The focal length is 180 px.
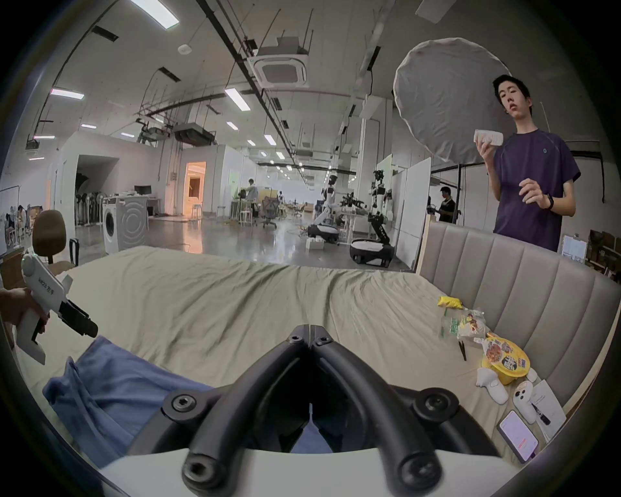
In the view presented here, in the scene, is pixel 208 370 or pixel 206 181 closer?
pixel 208 370

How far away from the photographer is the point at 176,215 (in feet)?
19.684

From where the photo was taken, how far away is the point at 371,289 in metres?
0.785

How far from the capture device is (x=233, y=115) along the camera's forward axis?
569.1cm

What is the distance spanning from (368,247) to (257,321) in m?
2.511

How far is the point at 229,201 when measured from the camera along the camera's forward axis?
6851 millimetres

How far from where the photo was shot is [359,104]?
515.6 cm

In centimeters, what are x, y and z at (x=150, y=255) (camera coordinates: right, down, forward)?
(-95.2, 4.2, 81.8)

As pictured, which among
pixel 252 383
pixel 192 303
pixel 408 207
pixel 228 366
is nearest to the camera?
pixel 252 383

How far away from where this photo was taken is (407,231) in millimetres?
2894

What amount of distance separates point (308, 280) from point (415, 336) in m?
0.505

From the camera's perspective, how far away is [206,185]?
6257 mm

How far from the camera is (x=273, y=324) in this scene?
489 mm

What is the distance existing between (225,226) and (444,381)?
565.0 cm

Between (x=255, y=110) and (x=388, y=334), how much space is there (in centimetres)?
761.7

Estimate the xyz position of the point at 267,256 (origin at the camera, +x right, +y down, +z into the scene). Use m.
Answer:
(-0.697, 0.119, 2.902)

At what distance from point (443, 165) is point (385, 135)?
409.7cm

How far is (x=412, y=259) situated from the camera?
255.1 centimetres

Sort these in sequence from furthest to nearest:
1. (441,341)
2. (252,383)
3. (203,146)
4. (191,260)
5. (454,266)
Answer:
1. (203,146)
2. (191,260)
3. (454,266)
4. (441,341)
5. (252,383)

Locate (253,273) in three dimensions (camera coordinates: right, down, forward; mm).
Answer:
(-270, 115, 829)

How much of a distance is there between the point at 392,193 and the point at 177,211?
7723mm

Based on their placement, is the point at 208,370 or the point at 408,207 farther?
the point at 408,207

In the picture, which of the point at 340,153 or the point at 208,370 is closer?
the point at 208,370
